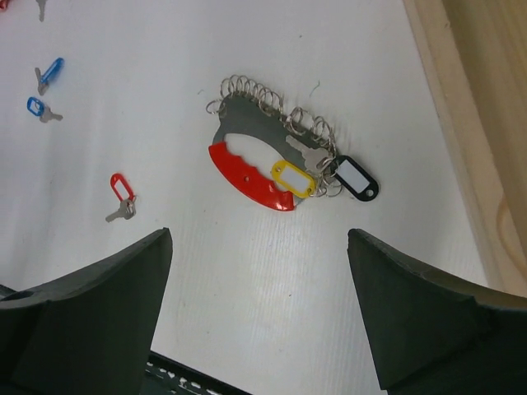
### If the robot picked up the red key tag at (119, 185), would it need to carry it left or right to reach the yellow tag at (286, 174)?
Right.

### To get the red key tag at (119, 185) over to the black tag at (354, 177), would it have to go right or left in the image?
Right.

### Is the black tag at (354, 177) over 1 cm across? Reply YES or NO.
YES.

